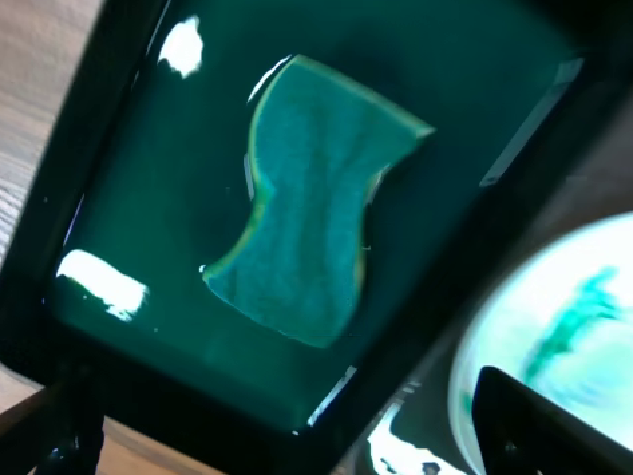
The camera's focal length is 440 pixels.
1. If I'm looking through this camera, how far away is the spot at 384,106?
~7.3 in.
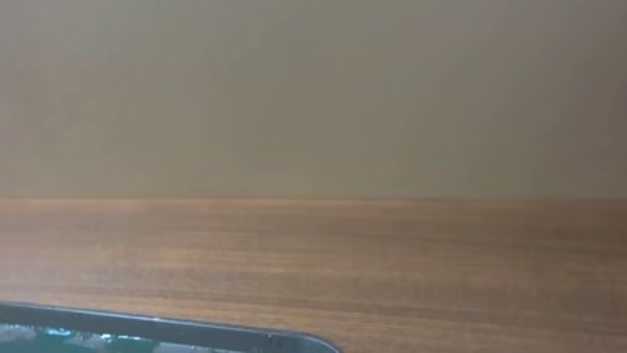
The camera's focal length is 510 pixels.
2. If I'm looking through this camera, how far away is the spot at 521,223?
~21.6 in.
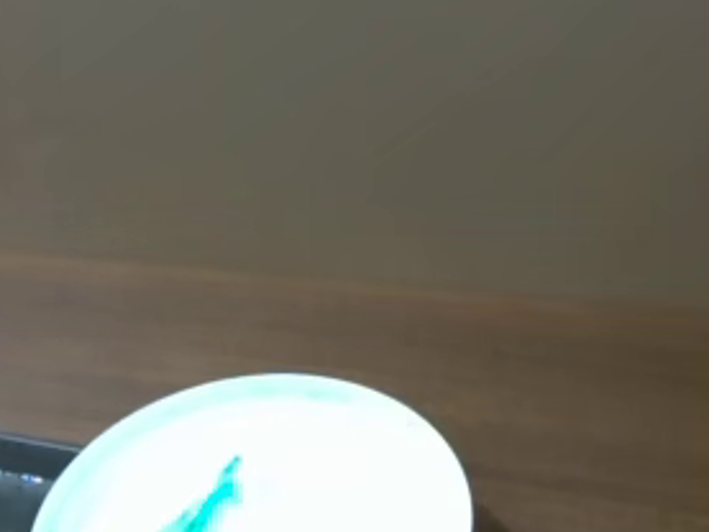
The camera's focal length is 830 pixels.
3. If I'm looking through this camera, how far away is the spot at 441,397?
~19.1 in.
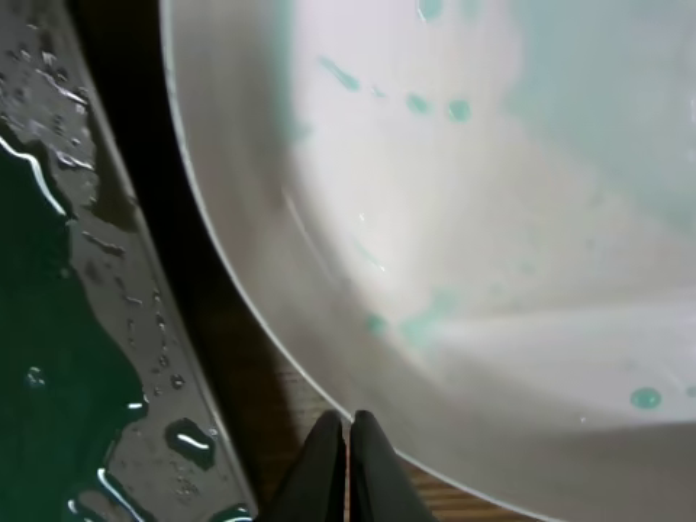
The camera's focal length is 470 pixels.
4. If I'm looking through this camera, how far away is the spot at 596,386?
~4.3 in.
